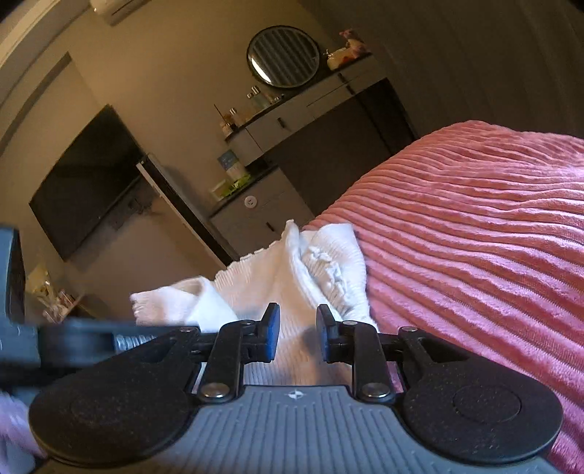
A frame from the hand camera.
the wall TV at column 84, row 182–pixel column 399, row 222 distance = 187.9 cm
closer one (the wall TV at column 84, row 182, pixel column 403, row 255) = pixel column 403, row 255
pixel column 164, row 111 distance from lens = 133.1 cm
depth reading for pixel column 263, row 139 = 115.8 cm
lens-to-pixel column 416, row 309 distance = 15.8 cm
extra camera distance pixel column 399, row 222 compared to pixel column 458, row 295 = 10.3 cm
pixel column 83, row 167 depth from viewpoint = 131.6 cm
Euclidean distance pixel column 403, row 255 to pixel column 263, row 139 = 110.1 cm
